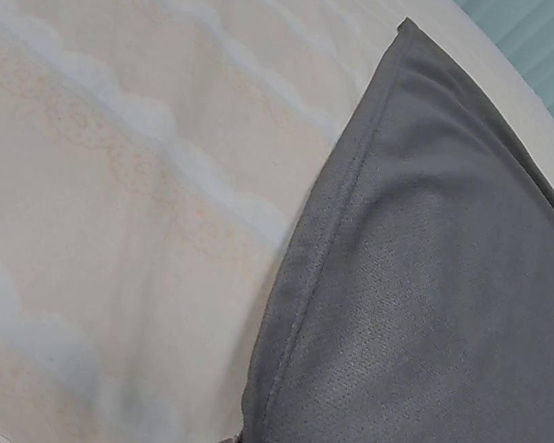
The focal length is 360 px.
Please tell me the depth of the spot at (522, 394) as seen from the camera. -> 0.166 m
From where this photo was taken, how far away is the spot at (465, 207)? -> 0.209 m
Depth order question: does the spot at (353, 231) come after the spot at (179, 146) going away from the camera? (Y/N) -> Y
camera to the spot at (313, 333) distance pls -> 0.114 m
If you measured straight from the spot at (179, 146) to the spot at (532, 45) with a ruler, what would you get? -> 1.768 m
